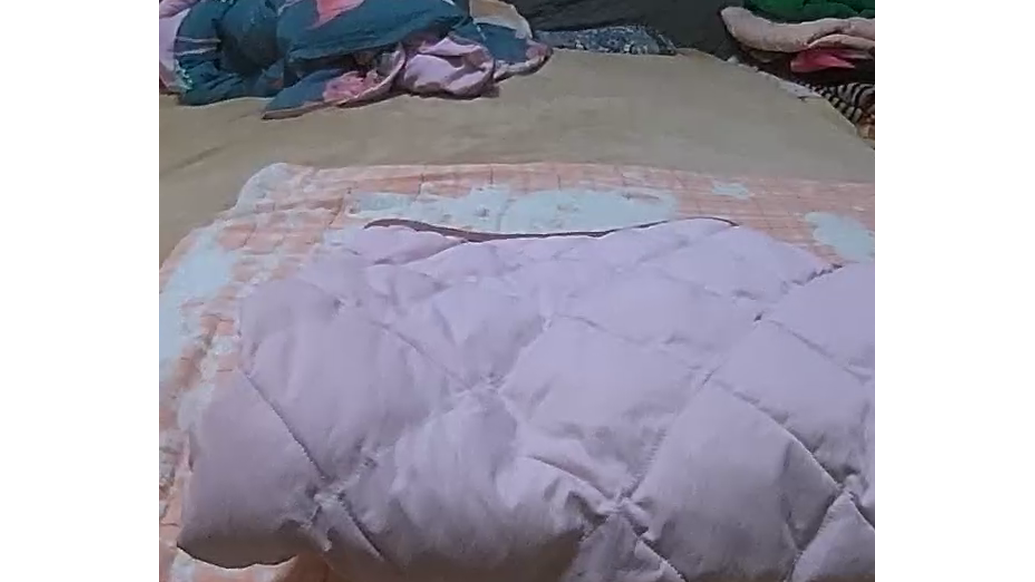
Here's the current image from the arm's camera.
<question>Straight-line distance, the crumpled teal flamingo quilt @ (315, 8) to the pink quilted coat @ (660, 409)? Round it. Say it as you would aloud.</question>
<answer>One hundred twenty-seven centimetres.</answer>
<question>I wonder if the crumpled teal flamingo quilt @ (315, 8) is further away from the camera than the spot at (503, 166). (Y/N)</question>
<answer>Y.</answer>
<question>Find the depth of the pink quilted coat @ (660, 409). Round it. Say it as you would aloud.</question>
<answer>Twenty-six centimetres.</answer>
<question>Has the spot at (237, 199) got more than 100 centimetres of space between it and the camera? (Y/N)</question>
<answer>N.</answer>
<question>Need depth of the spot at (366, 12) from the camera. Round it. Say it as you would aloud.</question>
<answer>One hundred twenty-eight centimetres.</answer>
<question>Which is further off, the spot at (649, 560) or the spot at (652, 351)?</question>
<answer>The spot at (652, 351).</answer>
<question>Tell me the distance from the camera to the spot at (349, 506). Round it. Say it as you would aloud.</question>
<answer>Twenty-two centimetres.</answer>
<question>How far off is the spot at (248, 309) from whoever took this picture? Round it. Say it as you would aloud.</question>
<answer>Twenty-nine centimetres.</answer>
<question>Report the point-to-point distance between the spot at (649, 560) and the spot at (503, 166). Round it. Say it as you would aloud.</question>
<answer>Seventy-one centimetres.</answer>
